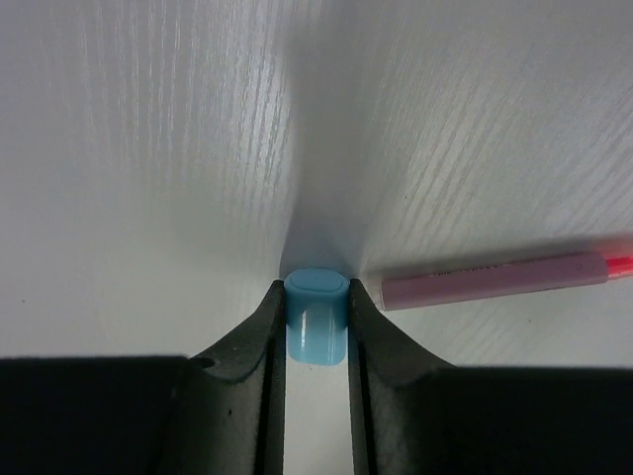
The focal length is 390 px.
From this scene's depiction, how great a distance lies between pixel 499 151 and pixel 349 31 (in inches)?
2.19

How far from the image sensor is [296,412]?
8.62 inches

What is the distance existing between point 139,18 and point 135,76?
0.016 m

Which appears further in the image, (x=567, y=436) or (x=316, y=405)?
(x=316, y=405)

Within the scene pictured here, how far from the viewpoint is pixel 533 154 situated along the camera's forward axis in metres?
0.114

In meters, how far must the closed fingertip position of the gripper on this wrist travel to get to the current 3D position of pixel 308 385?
0.077

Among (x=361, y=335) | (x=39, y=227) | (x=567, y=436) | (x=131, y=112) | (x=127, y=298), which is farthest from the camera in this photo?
(x=127, y=298)

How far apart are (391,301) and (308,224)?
0.143 feet

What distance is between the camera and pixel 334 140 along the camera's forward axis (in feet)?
0.381

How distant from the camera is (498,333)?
16.5 cm

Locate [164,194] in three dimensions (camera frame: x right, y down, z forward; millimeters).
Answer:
(-54, -15, 133)

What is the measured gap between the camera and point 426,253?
140 millimetres

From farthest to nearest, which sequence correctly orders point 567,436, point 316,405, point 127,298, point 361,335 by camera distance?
point 316,405, point 127,298, point 361,335, point 567,436

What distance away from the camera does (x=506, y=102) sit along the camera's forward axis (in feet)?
0.346

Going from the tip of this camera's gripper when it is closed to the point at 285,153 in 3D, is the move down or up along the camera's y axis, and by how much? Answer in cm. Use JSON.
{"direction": "up", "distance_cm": 4.5}

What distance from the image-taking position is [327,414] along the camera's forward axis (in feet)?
0.714

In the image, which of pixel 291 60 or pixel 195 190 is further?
pixel 195 190

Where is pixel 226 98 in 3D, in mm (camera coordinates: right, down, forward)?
(-28, -40, 111)

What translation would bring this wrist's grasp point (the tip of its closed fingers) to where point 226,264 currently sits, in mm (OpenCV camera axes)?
(-36, -9, 2)

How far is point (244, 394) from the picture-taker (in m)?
0.055

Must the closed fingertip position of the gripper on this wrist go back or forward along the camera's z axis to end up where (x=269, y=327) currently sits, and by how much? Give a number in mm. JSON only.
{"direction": "back", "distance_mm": 52}

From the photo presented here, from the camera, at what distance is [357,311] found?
0.109 meters

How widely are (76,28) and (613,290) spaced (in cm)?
19.6

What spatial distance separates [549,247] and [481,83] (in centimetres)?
6.6

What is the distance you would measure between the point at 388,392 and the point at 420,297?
0.312 ft

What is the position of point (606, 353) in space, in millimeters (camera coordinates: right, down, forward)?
(124, 50, 167)

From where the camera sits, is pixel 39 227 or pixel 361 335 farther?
pixel 39 227
